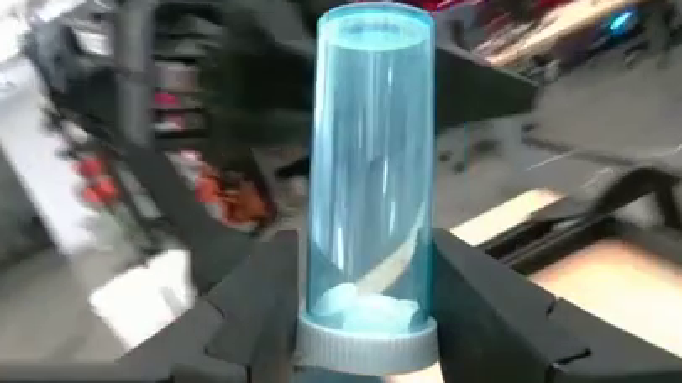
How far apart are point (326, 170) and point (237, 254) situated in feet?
1.411

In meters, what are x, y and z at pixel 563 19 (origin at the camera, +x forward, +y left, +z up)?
(2.400, -0.972, 0.760)

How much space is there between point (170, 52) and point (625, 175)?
19.55 inches

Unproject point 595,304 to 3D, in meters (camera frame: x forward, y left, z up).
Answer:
(0.478, -0.213, -0.095)

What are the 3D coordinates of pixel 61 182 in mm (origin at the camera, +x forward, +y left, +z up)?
(4719, 2527, 84)

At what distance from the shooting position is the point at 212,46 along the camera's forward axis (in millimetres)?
196

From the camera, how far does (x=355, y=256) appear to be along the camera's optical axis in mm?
91

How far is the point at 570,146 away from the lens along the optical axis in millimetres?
3132

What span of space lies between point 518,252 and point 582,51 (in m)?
4.367

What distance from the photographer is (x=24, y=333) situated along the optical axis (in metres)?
3.903

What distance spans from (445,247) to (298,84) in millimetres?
116

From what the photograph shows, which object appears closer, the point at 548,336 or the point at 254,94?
the point at 548,336

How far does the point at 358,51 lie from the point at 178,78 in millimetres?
125

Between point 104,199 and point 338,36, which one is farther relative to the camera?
point 104,199

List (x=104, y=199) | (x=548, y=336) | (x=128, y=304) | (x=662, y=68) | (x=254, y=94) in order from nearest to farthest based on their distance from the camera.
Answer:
(x=548, y=336) < (x=254, y=94) < (x=128, y=304) < (x=104, y=199) < (x=662, y=68)

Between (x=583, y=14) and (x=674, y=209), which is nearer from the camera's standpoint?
(x=674, y=209)

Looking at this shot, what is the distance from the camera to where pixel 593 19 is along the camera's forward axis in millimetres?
2235

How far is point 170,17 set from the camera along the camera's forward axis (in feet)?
0.643

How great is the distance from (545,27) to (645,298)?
222.6cm

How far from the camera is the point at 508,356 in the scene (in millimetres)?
71

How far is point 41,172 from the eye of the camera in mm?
4657

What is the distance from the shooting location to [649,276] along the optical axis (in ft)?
1.570

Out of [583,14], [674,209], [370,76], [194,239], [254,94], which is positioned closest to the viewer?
[370,76]
